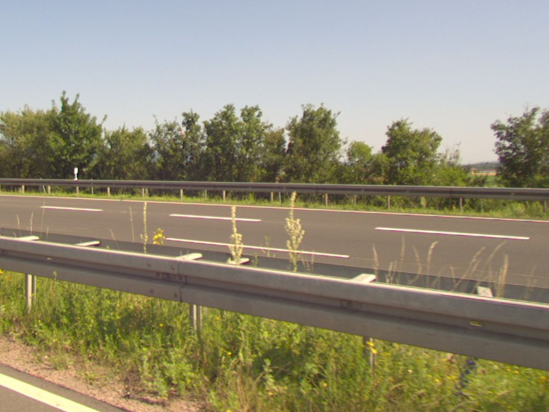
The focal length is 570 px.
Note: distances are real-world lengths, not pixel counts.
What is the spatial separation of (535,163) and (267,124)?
10668mm

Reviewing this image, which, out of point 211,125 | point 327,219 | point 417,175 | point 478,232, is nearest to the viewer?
point 478,232

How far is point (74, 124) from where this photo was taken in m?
31.0

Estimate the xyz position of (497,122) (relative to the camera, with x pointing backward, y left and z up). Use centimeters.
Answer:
(-2381, -840, 321)

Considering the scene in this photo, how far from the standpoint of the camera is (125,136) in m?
30.6

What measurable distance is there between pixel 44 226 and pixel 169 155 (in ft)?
41.9

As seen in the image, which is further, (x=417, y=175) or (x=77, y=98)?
(x=77, y=98)

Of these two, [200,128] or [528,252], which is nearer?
[528,252]

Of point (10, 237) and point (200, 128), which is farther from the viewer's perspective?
point (200, 128)

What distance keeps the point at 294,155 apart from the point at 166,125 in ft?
23.1

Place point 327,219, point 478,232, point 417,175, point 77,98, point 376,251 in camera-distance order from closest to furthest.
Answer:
point 376,251
point 478,232
point 327,219
point 417,175
point 77,98

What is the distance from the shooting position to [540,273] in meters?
9.15

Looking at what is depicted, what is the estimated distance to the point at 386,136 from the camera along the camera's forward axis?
80.0ft

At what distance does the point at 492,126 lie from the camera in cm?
2395

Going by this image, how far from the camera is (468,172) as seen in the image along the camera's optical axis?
2408cm

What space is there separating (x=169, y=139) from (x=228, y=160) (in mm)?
3527

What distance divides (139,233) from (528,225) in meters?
9.10

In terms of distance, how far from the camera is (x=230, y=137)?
2797 centimetres

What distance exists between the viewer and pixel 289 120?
26.8 m

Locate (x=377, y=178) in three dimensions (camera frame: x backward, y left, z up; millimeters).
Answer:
(-27453, -4576, 1279)

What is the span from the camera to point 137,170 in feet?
99.0

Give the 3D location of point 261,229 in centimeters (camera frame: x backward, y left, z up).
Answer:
(-1381, 34, -55)

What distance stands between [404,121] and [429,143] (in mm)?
1305
